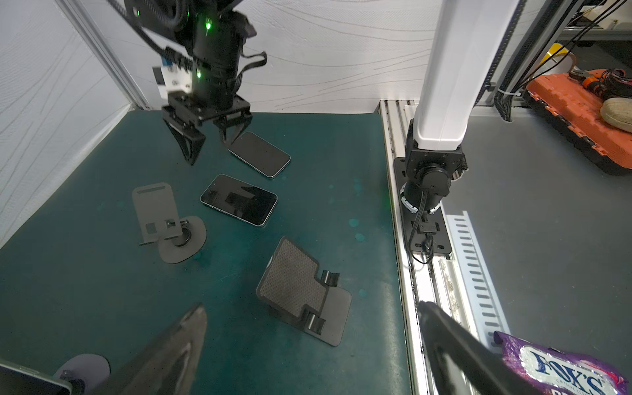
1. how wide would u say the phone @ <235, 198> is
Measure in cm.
Roughly 7.0 cm
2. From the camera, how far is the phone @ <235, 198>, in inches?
Roughly 17.3 in
